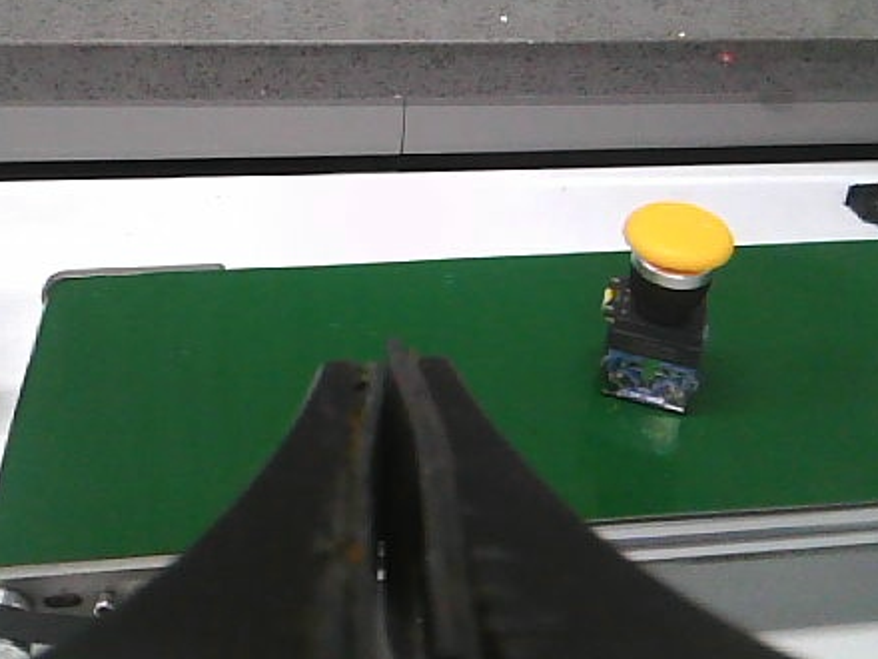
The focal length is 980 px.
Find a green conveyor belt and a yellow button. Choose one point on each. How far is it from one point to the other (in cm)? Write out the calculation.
Green conveyor belt: at (863, 358), depth ≈ 40.8 cm
Yellow button: at (681, 238), depth ≈ 35.0 cm
Difference across the image ≈ 10.6 cm
Depth difference = 40.8 − 35.0 = 5.8 cm
Straight-line distance = √(difference across the image² + depth difference²) = √(10.6² + 5.8²) = 12.1 cm
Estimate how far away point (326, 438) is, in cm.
9.6
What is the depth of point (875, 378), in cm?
39.8
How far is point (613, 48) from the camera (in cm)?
60.2
